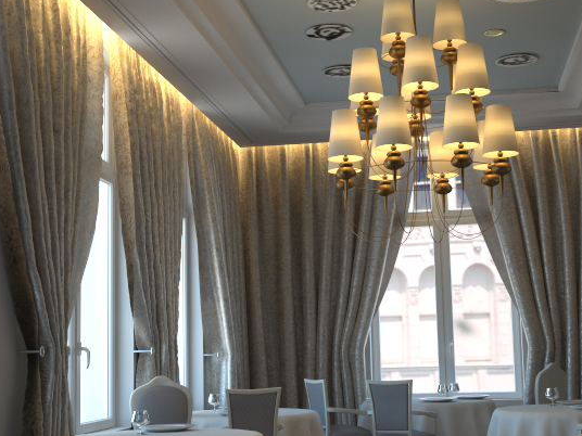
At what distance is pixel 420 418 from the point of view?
1004 centimetres

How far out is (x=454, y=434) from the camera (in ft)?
32.7

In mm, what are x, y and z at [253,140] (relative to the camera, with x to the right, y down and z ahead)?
(-469, -973, 12093)

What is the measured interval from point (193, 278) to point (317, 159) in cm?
243

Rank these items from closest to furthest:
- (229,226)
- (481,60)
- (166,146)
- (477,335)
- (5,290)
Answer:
(5,290) → (481,60) → (166,146) → (229,226) → (477,335)

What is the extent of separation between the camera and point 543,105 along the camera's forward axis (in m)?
11.1

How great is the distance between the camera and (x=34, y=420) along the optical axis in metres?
6.28

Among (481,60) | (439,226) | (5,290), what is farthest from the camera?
(439,226)

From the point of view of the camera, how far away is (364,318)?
38.6 feet

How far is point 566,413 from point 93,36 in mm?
5074

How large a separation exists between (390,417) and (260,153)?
441 cm

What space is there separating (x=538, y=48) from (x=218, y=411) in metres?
4.69

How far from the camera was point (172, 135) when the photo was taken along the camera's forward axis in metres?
9.72

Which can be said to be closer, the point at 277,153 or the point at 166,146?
the point at 166,146

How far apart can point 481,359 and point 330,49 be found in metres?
10.4

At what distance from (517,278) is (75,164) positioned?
624cm

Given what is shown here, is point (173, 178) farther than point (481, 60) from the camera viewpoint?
Yes

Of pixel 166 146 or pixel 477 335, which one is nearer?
pixel 166 146

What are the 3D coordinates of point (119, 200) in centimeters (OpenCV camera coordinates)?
(-150, -16, 850)

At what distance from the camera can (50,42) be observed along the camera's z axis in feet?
22.9

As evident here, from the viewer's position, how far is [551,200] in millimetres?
11867

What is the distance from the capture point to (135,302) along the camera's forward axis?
8.51m

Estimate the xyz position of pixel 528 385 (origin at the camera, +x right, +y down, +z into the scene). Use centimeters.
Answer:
(280, 198, 1132)
